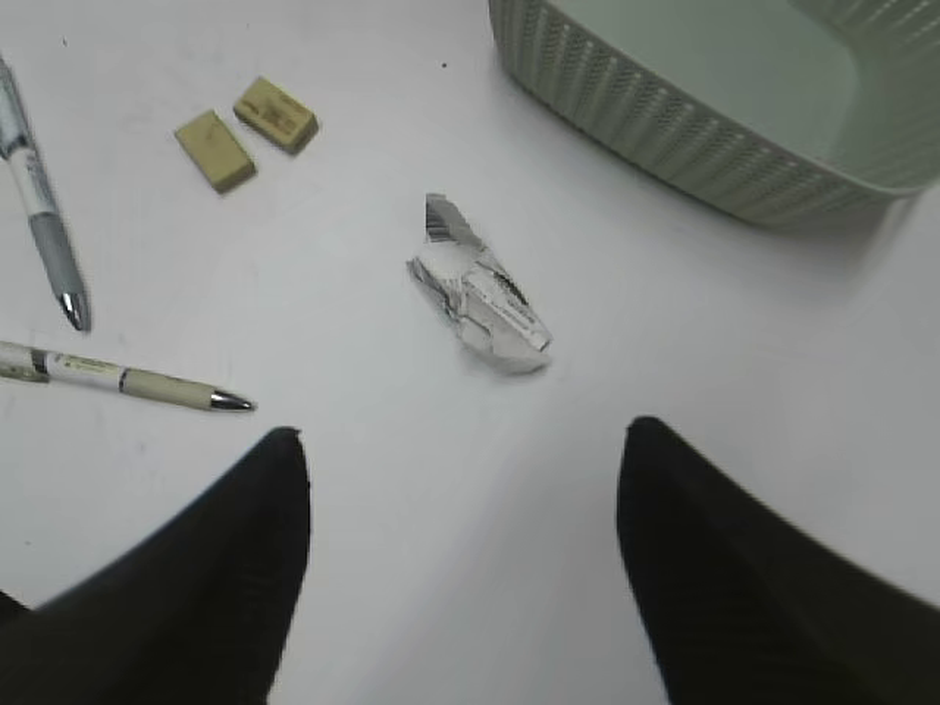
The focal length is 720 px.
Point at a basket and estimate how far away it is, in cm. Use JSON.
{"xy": [705, 125], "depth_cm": 28.1}
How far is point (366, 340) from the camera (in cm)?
33.2
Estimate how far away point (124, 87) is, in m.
0.34
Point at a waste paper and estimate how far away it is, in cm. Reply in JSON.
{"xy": [479, 301], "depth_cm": 33.7}
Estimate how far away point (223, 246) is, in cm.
33.4
